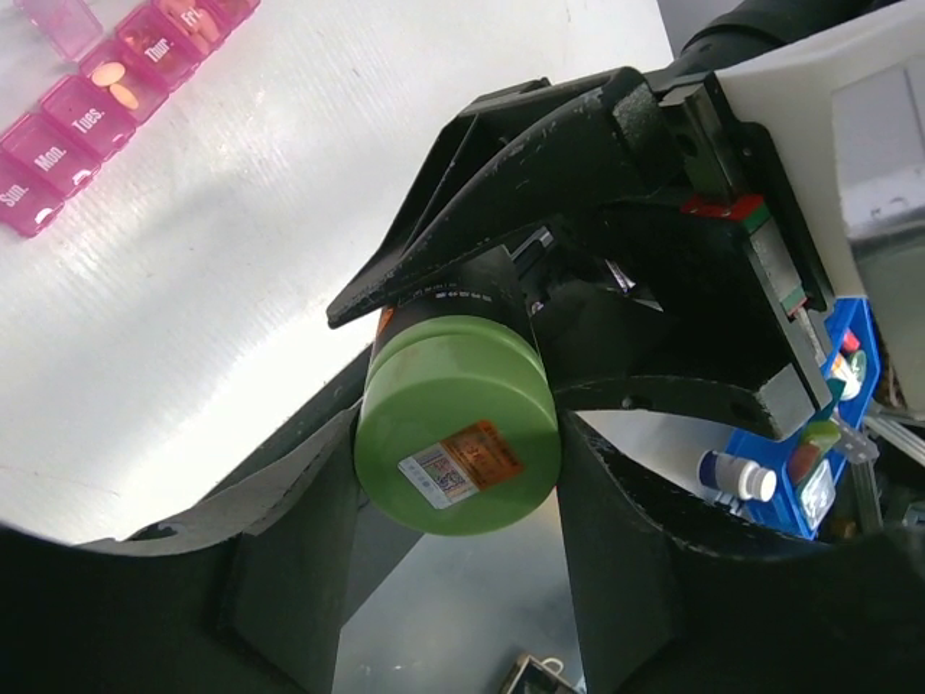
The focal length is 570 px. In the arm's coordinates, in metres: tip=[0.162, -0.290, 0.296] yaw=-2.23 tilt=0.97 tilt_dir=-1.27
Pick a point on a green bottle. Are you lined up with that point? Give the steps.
Green bottle: pixel (457, 454)
Going straight down, the gripper lands at: (459, 421)
Offset right in the image ≈ -0.011 m
Offset up in the image ≈ -0.004 m
Image right, in the arm's axes = (cos(yaw), sin(yaw)) = (cos(-2.23), sin(-2.23)) = (-0.612, -0.790)
Image up, in the arm's axes = (-sin(yaw), cos(yaw)) = (0.790, -0.612)
Move = offset right × image right + offset up × image up = -0.011 × (-0.612, -0.790) + (-0.004) × (0.790, -0.612) = (0.004, 0.011) m
Goal = tip + move = (0.162, -0.290) + (0.004, 0.011) = (0.166, -0.279) m
Length of the move = √(0.004² + 0.011²) = 0.012 m
Lined up (within 0.02 m)? 0.012 < 0.02, so yes
